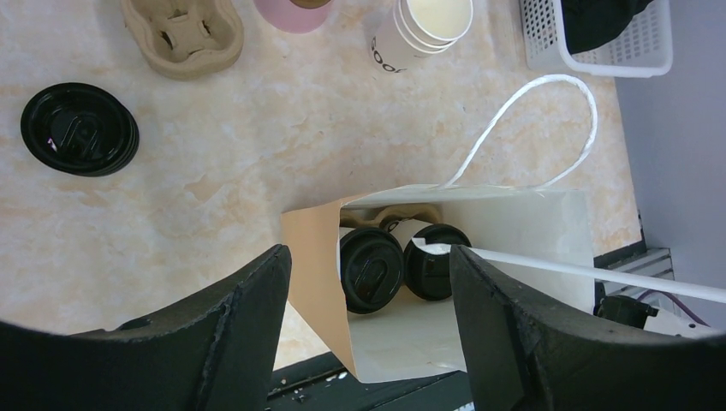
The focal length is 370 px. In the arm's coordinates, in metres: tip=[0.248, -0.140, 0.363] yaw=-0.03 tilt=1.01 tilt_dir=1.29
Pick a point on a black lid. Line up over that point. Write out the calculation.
Black lid: at (79, 128)
Going straight down, the gripper lands at: (268, 244)
Error right in the picture ~ -0.198 m
Error up in the picture ~ 0.117 m
Picture right, in the arm's axes = (cos(yaw), sin(yaw)) = (cos(-0.03), sin(-0.03)) = (1.000, -0.030)
Picture up, in the arm's axes = (-sin(yaw), cos(yaw)) = (0.030, 1.000)
Move = error right * picture right + error up * picture up = -0.198 * (1.000, -0.030) + 0.117 * (0.030, 1.000) = (-0.194, 0.123) m
New position = tip + move = (0.248, -0.140) + (-0.194, 0.123) = (0.054, -0.017) m
Distance to move = sqrt((-0.194)**2 + 0.123**2) = 0.230 m
Lined up to begin with (within 0.02 m)? 0.230 >= 0.02, so no
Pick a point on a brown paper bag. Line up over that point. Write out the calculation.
Brown paper bag: at (396, 342)
Going straight down, the gripper lands at: (268, 244)
Error right in the picture ~ 0.080 m
Error up in the picture ~ -0.078 m
Picture right, in the arm's axes = (cos(yaw), sin(yaw)) = (cos(-0.03), sin(-0.03)) = (1.000, -0.030)
Picture up, in the arm's axes = (-sin(yaw), cos(yaw)) = (0.030, 1.000)
Move = error right * picture right + error up * picture up = 0.080 * (1.000, -0.030) + (-0.078) * (0.030, 1.000) = (0.078, -0.080) m
New position = tip + move = (0.248, -0.140) + (0.078, -0.080) = (0.326, -0.220) m
Distance to move = sqrt(0.078**2 + (-0.080)**2) = 0.112 m
Lined up to begin with (within 0.02 m)? 0.112 >= 0.02, so no
